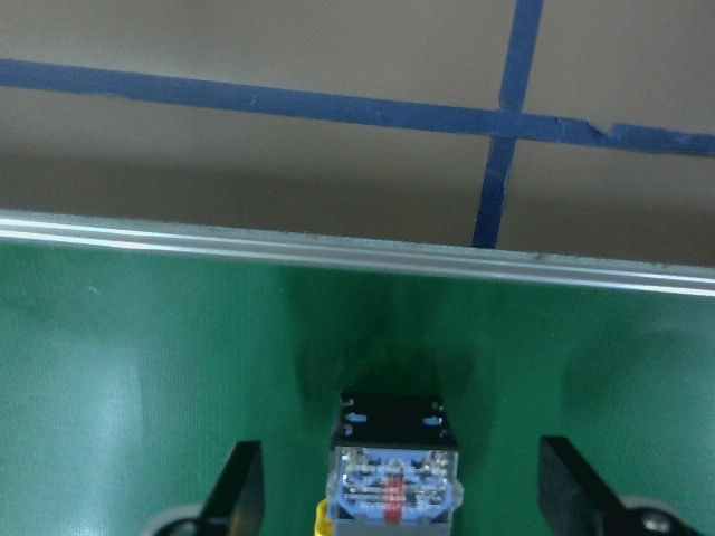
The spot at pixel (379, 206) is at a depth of 0.22 m.
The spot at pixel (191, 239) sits 0.15 m from the camera.
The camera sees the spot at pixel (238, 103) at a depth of 0.20 m.
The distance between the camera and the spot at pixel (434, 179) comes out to 0.21 m.
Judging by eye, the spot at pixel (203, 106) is 0.21 m from the camera.
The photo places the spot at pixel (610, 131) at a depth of 0.21 m.
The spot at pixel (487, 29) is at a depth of 0.20 m.
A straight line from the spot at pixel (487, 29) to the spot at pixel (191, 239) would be 0.13 m long.
